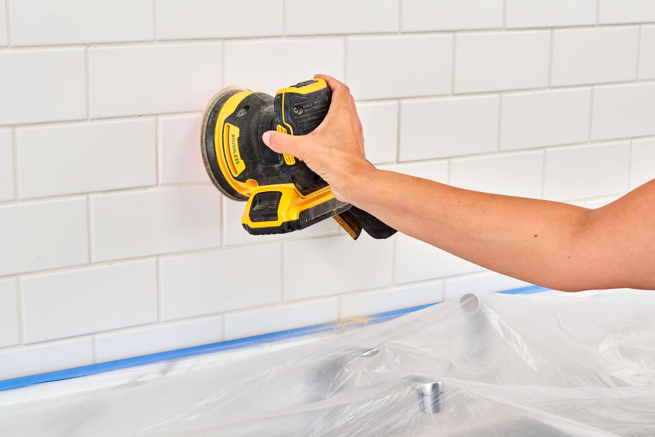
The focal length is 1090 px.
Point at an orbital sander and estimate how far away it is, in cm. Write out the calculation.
Pixel: (270, 169)
Edges: (217, 93), (355, 238)
Size in pixels = sqrt((355 - 217)^2 + (238 - 93)^2) = 200 px
Actual size ≈ 21.3 cm
Depth = focal length * actual size / size in pixels = 1090 * 21.3 / 200 = 116.1 cm
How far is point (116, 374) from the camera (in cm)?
119.9
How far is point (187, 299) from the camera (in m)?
1.239
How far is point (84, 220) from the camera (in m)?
1.164
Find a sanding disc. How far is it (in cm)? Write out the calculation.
Pixel: (211, 145)
Edges: (215, 95), (224, 195)
Size in pixels = sqrt((224 - 215)^2 + (195 - 95)^2) = 100 px
Actual size ≈ 10.9 cm
Depth = focal length * actual size / size in pixels = 1090 * 10.9 / 100 = 118.8 cm
